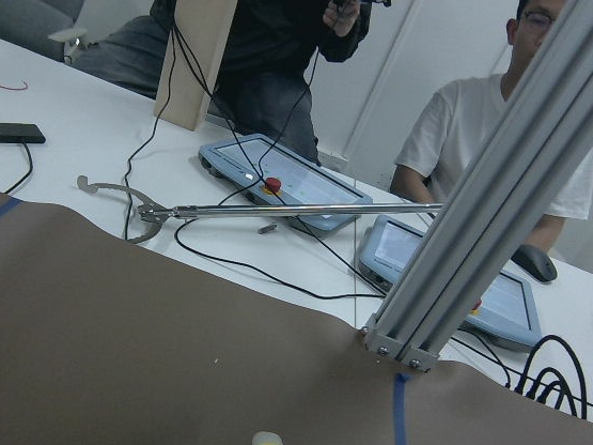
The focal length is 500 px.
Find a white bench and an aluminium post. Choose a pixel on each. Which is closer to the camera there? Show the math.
White bench: at (71, 119), depth ≈ 91.2 cm
Aluminium post: at (486, 246), depth ≈ 40.0 cm
Compare the depths: 40.0 < 91.2
Closer to the camera: aluminium post
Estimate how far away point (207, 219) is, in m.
0.786
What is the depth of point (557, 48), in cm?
33.0
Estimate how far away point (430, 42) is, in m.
2.093
